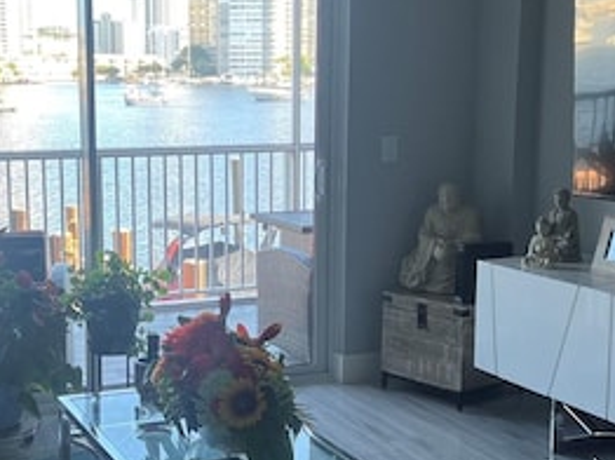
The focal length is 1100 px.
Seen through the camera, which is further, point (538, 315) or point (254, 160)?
point (254, 160)

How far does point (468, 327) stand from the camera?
456 cm

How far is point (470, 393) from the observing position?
4713 millimetres

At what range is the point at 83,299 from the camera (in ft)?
12.0

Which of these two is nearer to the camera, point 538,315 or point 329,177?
point 538,315

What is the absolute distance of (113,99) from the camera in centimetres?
477

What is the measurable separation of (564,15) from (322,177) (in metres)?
1.22

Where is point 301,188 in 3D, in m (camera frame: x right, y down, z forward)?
(-0.04, -0.21, 5.78)

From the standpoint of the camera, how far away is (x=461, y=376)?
458 cm

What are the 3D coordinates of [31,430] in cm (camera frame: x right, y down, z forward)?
(-106, 77, 413)

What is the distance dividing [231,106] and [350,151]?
739 mm

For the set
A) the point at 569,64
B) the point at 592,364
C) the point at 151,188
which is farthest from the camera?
the point at 151,188

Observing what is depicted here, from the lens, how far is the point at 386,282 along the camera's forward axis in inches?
198

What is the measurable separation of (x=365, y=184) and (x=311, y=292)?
56cm

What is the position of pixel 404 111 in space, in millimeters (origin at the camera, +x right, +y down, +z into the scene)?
(429, -528, 4963)

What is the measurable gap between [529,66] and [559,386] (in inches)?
58.9

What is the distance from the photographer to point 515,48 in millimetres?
4840

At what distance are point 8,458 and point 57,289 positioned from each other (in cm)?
64

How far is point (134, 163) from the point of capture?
5561 millimetres

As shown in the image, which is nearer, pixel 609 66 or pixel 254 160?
pixel 609 66

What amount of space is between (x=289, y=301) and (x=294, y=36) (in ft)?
4.06

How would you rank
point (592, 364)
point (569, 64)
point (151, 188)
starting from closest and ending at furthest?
point (592, 364)
point (569, 64)
point (151, 188)

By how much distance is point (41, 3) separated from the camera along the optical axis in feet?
14.7
